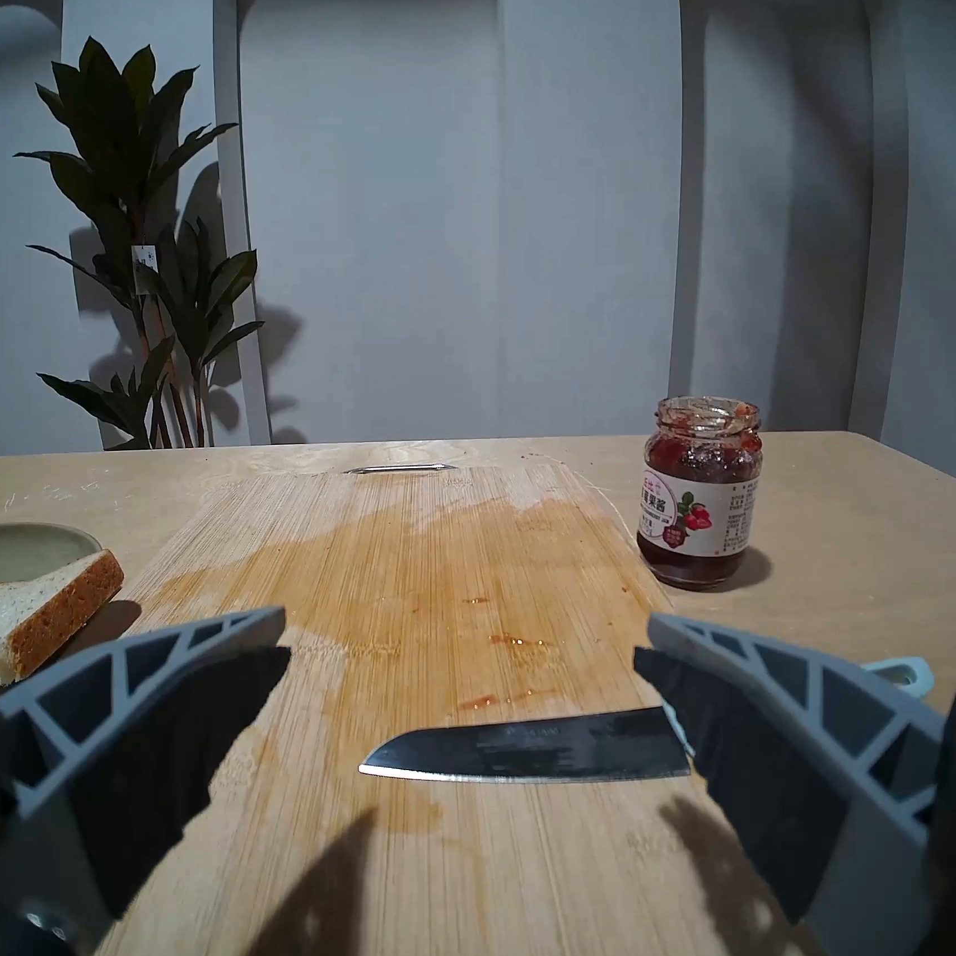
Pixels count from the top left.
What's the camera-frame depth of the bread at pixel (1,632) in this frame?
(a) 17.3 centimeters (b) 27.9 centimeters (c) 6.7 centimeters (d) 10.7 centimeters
(a) 17.3 centimeters
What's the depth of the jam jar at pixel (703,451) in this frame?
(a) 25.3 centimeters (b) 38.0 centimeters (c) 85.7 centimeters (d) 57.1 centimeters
(a) 25.3 centimeters
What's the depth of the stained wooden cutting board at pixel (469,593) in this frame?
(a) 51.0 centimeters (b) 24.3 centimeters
(b) 24.3 centimeters
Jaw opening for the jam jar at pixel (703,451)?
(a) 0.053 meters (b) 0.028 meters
(a) 0.053 meters
